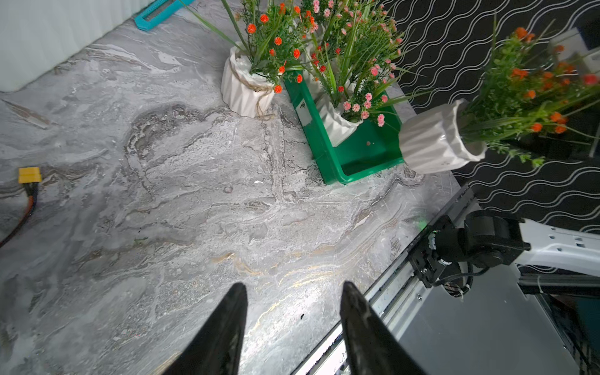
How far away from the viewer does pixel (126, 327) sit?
22.2 centimetres
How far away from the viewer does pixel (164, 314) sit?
23.8 centimetres
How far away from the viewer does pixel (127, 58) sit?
32.1 centimetres
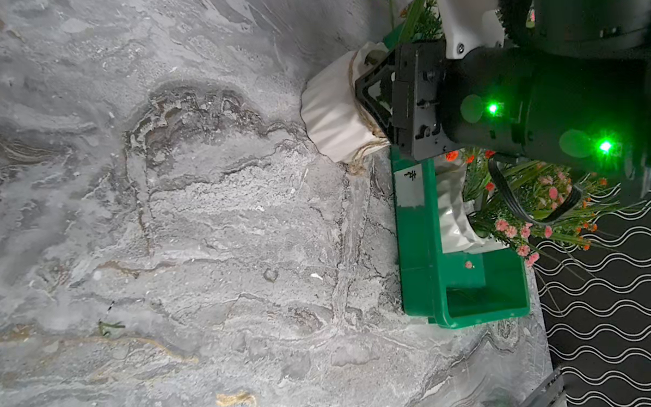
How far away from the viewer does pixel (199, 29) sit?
31.6 centimetres
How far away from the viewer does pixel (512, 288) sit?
52.9 centimetres
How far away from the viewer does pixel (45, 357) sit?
20.3 centimetres
